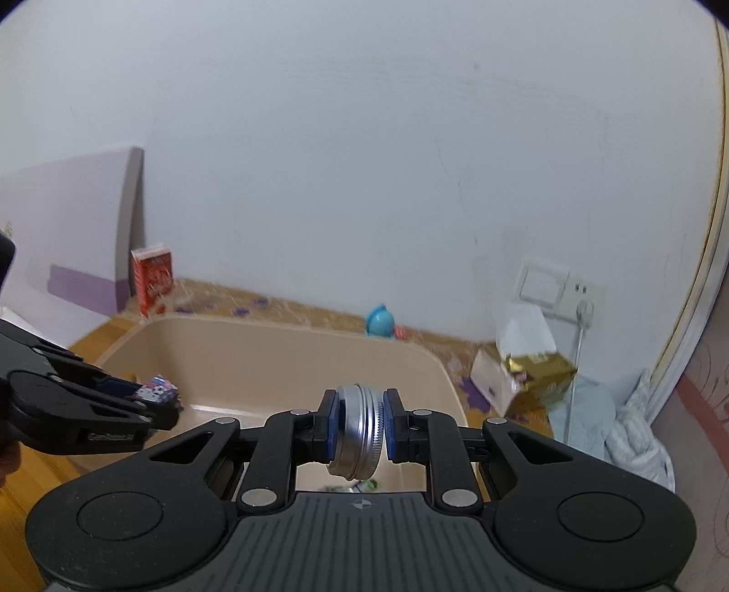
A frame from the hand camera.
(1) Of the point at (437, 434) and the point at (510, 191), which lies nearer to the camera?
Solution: The point at (437, 434)
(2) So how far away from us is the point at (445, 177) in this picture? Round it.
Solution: 0.50 m
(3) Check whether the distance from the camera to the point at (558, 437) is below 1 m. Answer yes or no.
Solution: Yes
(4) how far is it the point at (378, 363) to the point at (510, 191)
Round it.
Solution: 0.36 m
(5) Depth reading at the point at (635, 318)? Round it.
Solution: 0.51 m
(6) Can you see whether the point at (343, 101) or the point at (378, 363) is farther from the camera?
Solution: The point at (343, 101)
